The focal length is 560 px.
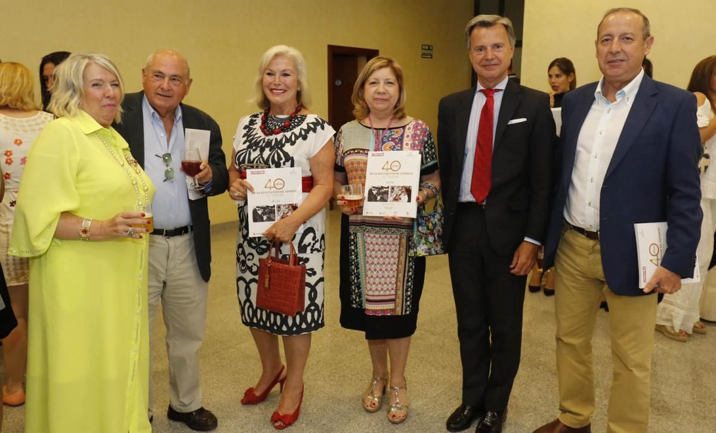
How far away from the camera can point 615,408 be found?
2.40m

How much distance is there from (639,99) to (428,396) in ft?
6.08

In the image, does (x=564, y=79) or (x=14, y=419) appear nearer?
(x=14, y=419)

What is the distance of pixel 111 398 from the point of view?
2.12 metres

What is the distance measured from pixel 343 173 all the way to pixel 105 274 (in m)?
1.21

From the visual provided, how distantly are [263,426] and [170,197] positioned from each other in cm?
123

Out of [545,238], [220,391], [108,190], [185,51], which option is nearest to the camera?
[108,190]

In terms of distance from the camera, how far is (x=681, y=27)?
14.9ft

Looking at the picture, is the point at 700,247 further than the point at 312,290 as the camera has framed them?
Yes

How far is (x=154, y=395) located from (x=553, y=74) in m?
4.02

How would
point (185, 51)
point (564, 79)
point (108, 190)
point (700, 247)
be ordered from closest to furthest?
point (108, 190) < point (700, 247) < point (564, 79) < point (185, 51)

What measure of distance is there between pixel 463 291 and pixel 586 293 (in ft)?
1.78

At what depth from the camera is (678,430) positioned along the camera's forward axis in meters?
2.77

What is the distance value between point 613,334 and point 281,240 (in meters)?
1.50

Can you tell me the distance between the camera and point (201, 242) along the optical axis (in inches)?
101

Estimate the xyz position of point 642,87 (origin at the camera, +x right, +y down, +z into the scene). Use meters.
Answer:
(1.13, -0.51, 2.23)

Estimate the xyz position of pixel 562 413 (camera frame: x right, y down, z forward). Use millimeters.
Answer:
(974, 937, 2678)

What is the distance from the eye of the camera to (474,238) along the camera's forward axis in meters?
2.57

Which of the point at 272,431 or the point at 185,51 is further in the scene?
the point at 185,51

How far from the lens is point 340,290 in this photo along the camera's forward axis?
2.90 metres

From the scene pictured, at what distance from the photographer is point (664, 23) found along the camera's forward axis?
15.1 feet

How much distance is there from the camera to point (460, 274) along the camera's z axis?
8.72 feet

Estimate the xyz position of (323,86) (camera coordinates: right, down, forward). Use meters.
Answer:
(-0.52, -1.96, 8.47)
